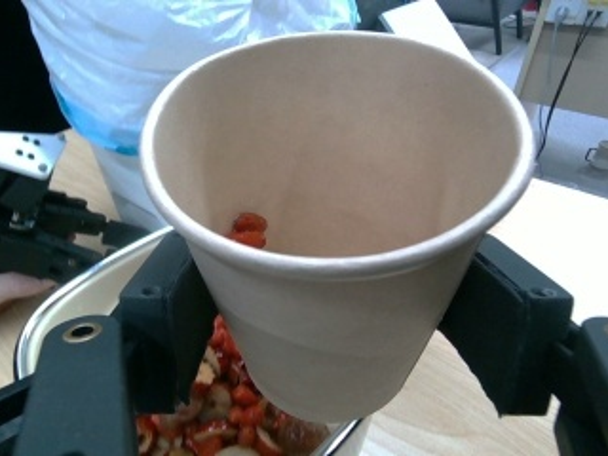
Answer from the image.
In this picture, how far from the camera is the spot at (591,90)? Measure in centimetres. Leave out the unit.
142.5
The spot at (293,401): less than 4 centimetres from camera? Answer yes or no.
no
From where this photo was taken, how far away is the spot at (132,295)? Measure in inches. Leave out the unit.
2.6
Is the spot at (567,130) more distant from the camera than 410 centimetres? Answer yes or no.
no
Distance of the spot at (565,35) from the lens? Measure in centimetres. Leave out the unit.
138.5
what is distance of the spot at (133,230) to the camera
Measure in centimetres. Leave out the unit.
36.8
